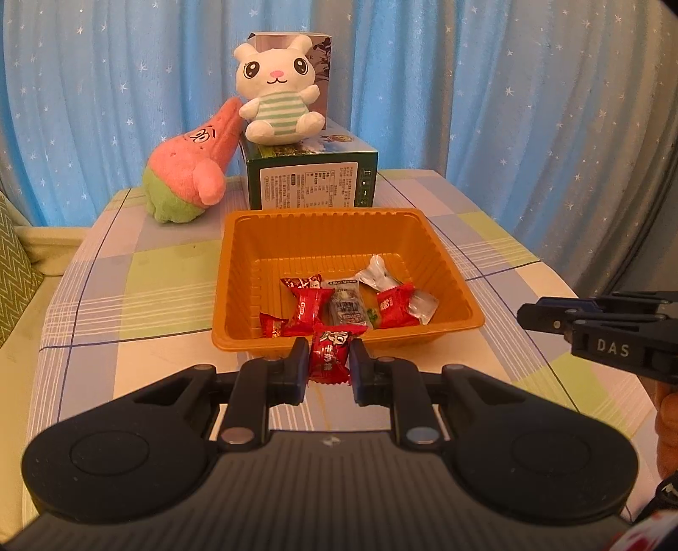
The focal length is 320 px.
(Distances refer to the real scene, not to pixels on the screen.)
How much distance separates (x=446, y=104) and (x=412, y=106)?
10.3 centimetres

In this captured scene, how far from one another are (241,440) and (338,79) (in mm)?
709

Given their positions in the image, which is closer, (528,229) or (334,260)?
(334,260)

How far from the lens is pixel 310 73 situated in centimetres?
41.7

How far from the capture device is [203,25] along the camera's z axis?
56.0cm

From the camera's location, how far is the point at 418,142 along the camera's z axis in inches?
30.25

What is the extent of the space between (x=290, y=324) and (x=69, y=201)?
3.556 feet

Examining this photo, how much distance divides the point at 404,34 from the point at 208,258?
68.7 centimetres

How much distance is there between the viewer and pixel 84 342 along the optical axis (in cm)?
29.7

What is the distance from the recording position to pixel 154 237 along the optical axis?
465 mm

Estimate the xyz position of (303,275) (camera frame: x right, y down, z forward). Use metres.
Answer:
(-0.036, 0.010, 0.417)

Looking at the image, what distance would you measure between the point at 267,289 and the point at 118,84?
29.01 inches

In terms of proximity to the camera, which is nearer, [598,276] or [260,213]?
[260,213]

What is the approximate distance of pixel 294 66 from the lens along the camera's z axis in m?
0.394

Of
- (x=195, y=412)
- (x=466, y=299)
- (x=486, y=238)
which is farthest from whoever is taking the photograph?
(x=486, y=238)

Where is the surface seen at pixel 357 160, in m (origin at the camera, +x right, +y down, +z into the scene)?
(0.041, -0.166, 0.466)

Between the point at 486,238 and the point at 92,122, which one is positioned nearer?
the point at 486,238

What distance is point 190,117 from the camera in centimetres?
71.4

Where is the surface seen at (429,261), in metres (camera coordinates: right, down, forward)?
(0.127, -0.009, 0.396)

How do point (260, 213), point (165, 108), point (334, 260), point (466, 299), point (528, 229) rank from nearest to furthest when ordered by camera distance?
1. point (466, 299)
2. point (260, 213)
3. point (334, 260)
4. point (165, 108)
5. point (528, 229)

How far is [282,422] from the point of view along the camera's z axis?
26.9 cm

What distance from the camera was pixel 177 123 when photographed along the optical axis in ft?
2.268

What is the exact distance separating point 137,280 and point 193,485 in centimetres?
42.5
